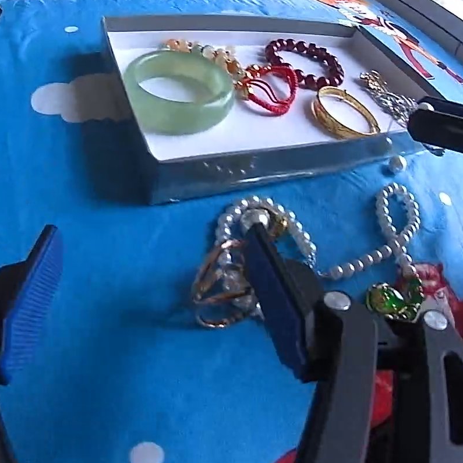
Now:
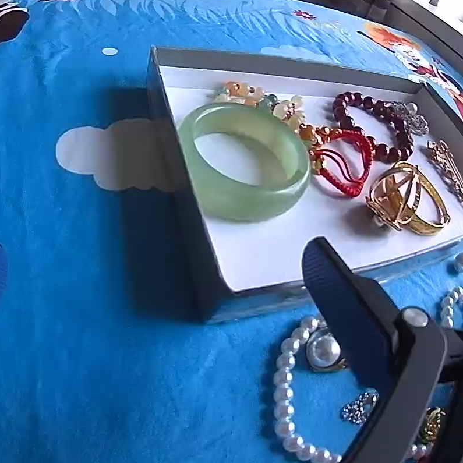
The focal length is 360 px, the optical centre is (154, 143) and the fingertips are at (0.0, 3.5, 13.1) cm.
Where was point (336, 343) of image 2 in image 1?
[262, 216]
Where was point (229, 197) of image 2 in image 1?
[165, 114]
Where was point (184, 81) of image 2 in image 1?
[130, 42]
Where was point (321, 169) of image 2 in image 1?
[249, 94]
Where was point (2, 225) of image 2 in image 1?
out of view
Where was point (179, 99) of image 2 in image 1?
[125, 54]
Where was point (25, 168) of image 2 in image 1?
[8, 116]
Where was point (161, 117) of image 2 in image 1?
[112, 70]
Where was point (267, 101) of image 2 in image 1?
[199, 47]
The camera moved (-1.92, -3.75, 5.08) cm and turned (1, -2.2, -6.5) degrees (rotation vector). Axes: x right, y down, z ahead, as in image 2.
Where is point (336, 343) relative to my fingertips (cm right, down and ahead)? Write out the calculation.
In image 1: (262, 216)
Lens distortion: too large to triangulate
Depth by eye ≈ 11.9 cm
Right of the camera ≈ 7.5 cm
Down from the camera ≈ 8.4 cm
From the fingertips = (right, down, depth) - fingertips = (7.5, 8.4, 11.9) - (0.0, 3.5, 13.1) = (7.5, 4.9, -1.2) cm
Between the fingers? no
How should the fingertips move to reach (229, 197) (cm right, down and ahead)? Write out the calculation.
In image 1: (165, 114)
Lens distortion: small
Corrected for the turn = (165, 114) rotated by (-1, 2.2, 6.5) degrees = (182, 122)
Parallax in y = 122 - 197 = -75 px
Pixels from centre = 122 - 143 = -21 px
Depth = (focal length · move down - pixels from centre · move ahead) / parallax = (360 · (-3.75) - (-21) · 5.08) / (-75) = (-1350 - (-106.68)) / (-75) = -1243.32 / (-75) = 16.6 cm
Right of the camera = (x - centre x) · depth / focal length = (229 - 154) · 16.6 / 360 = 3.5 cm
Down from the camera = (y - centre y) · depth / focal length = (197 - 143) · 16.6 / 360 = 2.5 cm
From the fingertips = (right, down, depth) - fingertips = (3.5, 2.5, 16.6) - (0.0, 3.5, 13.1) = (3.5, -1.0, 3.5) cm
Between the fingers? no
